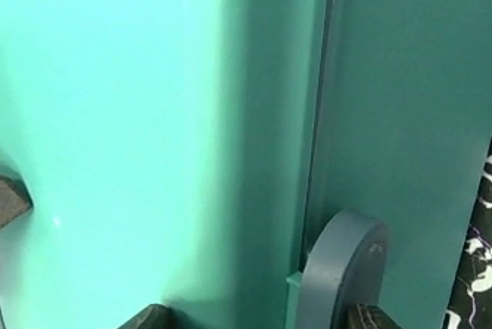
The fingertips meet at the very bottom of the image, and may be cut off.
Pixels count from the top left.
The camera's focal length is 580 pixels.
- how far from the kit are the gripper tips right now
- 5.7 centimeters
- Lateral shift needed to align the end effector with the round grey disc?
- Right: 1.9 centimeters
